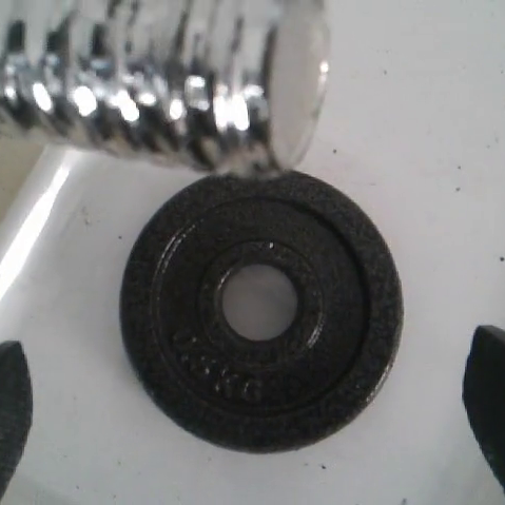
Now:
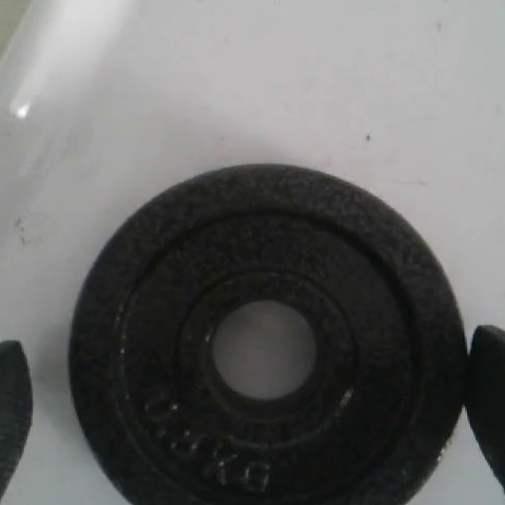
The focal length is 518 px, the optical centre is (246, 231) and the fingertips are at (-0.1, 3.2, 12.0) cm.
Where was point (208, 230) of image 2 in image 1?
[220, 211]
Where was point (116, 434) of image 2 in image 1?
[153, 355]
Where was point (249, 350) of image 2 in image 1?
[248, 303]
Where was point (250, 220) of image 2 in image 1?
[250, 204]
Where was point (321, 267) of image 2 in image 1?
[299, 238]
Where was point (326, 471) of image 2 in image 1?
[302, 387]
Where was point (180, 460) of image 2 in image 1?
[197, 378]
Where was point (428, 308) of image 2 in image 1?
[373, 266]
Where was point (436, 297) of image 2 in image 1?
[379, 259]
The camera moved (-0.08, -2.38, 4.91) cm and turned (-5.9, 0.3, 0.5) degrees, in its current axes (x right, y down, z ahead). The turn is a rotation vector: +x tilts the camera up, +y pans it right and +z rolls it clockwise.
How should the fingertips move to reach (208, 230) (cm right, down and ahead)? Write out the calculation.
Match in image 1: (220, 211)
Lens distortion: small
Without the rotation = (220, 211) rotated by (5.9, -0.3, -0.5) degrees = (217, 157)
Parallax in y = 157 − 230 = -73 px
Pixels from centre = 157 − 231 = -74 px
Depth = (focal length × move down − pixels from centre × move ahead) / parallax = (518 × (-2.38) − (-74) × 4.91) / (-73) = (-1232.84 − (-363.34)) / (-73) = -869.5 / (-73) = 11.9 cm
Right of the camera = (x − centre x) × depth / focal length = (208 − 246) × 11.9 / 518 = -0.9 cm
Down from the camera = (y − centre y) × depth / focal length = (230 − 231) × 11.9 / 518 = 0.0 cm
Offset = (right, down, depth) − fingertips = (-0.9, 0.0, 11.9) − (-0.1, 3.2, 12.0) = (-0.8, -3.2, -0.1) cm
Is that point where the fingertips would close? no
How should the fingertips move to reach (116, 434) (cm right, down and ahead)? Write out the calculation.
Match in image 1: (153, 355)
Lens distortion: small
Without the rotation = (153, 355) rotated by (5.9, -0.3, -0.5) degrees = (153, 301)
Parallax in y = 301 − 434 = -133 px
Pixels from centre = 301 − 231 = 70 px
Depth = (focal length × move down − pixels from centre × move ahead) / parallax = (518 × (-2.38) − 70 × 4.91) / (-133) = (-1232.84 − 343.7) / (-133) = -1576.54 / (-133) = 11.9 cm
Right of the camera = (x − centre x) × depth / focal length = (116 − 246) × 11.9 / 518 = -3.0 cm
Down from the camera = (y − centre y) × depth / focal length = (434 − 231) × 11.9 / 518 = 4.7 cm
Offset = (right, down, depth) − fingertips = (-3.0, 4.7, 11.9) − (-0.1, 3.2, 12.0) = (-2.9, 1.5, -0.1) cm
Is that point where the fingertips would close? maybe
